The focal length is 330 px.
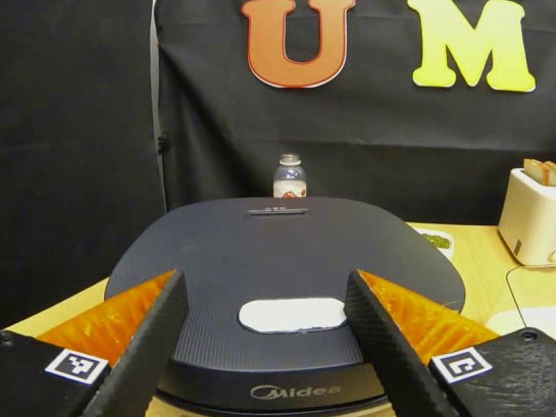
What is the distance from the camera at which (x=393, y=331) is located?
4.22 inches

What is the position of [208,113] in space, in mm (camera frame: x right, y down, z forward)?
(-192, -290, 840)

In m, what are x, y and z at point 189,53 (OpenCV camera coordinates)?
(-0.253, -0.481, 0.787)

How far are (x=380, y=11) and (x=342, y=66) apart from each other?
195 millimetres

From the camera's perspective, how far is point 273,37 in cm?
72.8

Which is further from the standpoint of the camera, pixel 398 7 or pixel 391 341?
pixel 398 7

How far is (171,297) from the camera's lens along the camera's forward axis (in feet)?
0.465

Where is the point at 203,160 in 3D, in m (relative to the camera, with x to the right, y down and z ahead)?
(-0.215, -0.153, 0.911)

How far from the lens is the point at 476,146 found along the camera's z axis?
2.200 feet

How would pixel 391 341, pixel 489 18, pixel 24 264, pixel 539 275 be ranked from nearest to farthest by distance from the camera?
pixel 391 341 < pixel 539 275 < pixel 489 18 < pixel 24 264

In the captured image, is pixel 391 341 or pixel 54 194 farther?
pixel 54 194

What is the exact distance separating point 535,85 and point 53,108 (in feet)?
4.049

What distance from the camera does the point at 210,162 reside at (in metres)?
0.910

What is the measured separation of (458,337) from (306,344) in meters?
0.072

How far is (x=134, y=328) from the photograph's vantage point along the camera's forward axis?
0.107 metres

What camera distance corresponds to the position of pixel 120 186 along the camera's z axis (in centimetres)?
87.9

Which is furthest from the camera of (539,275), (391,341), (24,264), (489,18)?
(24,264)

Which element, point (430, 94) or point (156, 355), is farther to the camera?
point (430, 94)

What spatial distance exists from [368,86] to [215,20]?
18.70 inches

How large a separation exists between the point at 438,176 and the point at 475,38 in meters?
0.408

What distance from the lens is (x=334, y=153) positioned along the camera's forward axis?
78.8 centimetres

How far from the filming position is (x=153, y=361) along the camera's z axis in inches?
4.09

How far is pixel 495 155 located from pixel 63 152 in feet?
3.638
